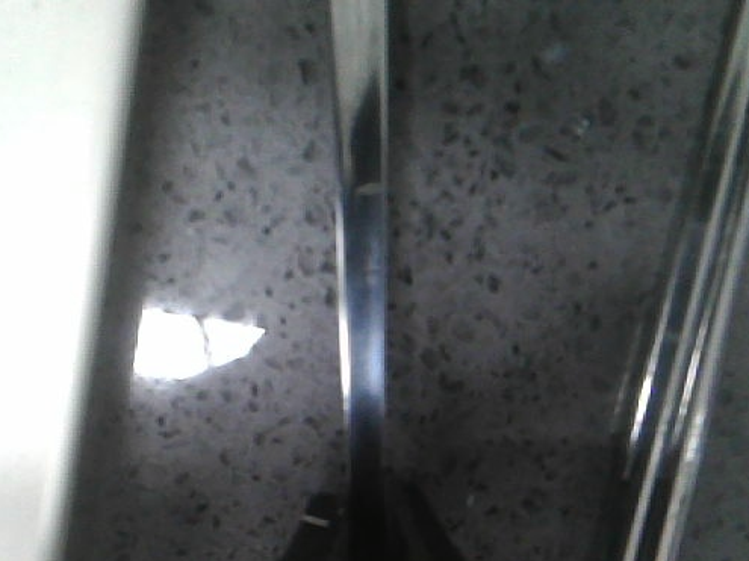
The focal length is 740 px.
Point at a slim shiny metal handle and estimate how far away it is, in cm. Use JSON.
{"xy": [671, 393], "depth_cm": 12.3}
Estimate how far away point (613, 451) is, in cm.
12.4
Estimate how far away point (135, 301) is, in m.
0.117
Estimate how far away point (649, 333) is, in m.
0.121
